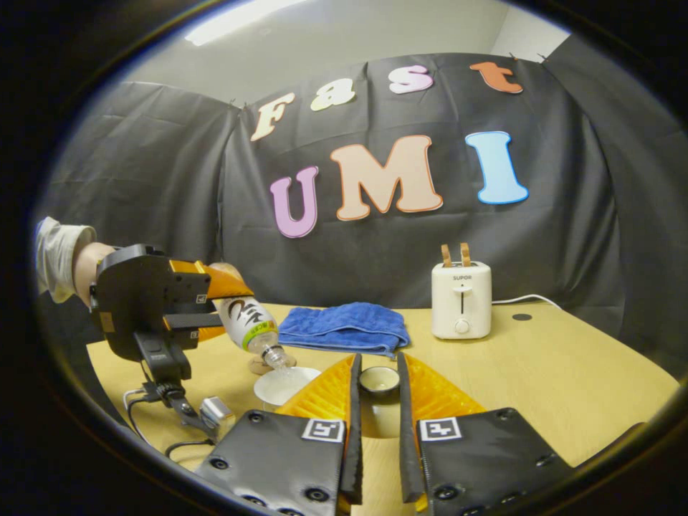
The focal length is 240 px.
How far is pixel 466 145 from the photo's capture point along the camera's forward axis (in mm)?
612

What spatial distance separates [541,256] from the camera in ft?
1.628

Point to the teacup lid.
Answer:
(379, 380)

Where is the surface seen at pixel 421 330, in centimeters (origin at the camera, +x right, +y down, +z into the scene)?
(18.3, 19.8, 50.4)

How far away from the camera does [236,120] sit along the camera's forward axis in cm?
118.0

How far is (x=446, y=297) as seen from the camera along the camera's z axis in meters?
0.408

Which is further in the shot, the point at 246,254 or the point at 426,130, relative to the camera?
the point at 246,254

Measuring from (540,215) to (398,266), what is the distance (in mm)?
510

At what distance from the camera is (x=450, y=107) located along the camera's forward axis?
0.624 m

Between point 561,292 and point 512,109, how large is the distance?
29.60 inches

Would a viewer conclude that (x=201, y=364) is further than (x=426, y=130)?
No

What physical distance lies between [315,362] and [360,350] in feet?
0.296

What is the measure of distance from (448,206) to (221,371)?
2.566ft

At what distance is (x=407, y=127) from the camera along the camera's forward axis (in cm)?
71.5

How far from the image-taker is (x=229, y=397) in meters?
0.258

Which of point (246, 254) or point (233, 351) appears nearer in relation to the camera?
point (233, 351)

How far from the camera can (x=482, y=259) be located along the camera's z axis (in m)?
0.606

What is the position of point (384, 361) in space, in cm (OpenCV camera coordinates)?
(6.6, 21.1, 36.8)
